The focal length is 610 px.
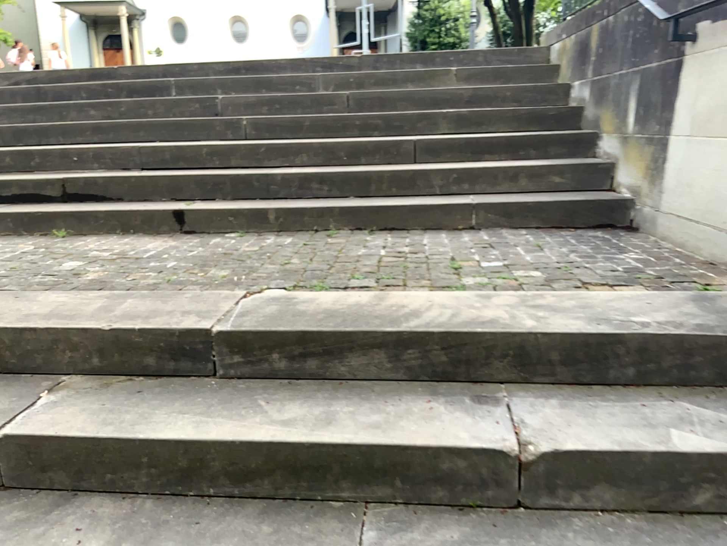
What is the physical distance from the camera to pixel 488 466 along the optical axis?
1.29 meters

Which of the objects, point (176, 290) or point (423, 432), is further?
point (176, 290)

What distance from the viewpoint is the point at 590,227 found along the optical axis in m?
2.95

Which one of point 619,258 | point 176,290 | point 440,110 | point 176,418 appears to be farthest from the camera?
point 440,110

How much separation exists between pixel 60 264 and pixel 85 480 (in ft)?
4.51

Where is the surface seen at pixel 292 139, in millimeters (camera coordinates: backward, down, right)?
(-3889, -851, -413)

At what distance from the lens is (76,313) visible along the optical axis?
1.85m

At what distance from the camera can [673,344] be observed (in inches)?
59.9

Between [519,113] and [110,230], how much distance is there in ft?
8.23

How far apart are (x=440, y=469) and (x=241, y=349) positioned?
0.63m

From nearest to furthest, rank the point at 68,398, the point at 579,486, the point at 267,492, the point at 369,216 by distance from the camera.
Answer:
the point at 579,486, the point at 267,492, the point at 68,398, the point at 369,216

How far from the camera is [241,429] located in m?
1.40

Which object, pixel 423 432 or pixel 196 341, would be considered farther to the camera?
pixel 196 341

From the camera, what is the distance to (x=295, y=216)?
321 cm

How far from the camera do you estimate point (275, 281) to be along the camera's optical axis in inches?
85.4

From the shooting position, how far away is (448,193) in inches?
126

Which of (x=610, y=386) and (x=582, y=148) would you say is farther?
(x=582, y=148)

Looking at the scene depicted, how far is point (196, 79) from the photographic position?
15.4 feet

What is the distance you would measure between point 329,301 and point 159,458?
0.69 metres

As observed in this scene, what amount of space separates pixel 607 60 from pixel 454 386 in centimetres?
272

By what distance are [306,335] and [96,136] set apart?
3173 mm

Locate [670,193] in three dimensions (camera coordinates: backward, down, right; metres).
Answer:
(-2.59, -0.34, 1.33)

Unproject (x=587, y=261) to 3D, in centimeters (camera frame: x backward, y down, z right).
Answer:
(-224, -4, 84)
